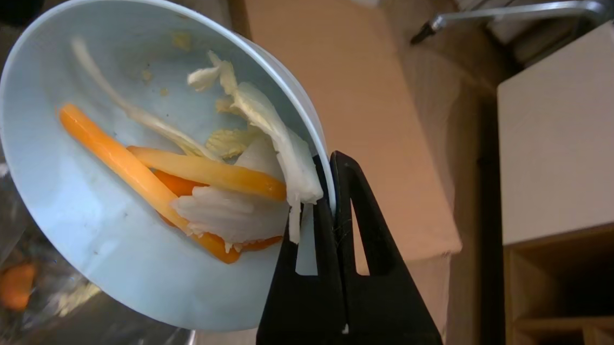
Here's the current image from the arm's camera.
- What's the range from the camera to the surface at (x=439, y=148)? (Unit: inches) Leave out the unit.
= 40.4
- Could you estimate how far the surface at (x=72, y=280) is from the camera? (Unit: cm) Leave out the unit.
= 37.6
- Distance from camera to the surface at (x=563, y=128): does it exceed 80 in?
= No
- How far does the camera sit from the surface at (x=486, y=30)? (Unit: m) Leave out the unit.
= 1.526
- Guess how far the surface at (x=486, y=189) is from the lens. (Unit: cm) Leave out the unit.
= 108.3
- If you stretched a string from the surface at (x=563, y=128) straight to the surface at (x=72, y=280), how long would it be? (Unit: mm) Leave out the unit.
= 1037
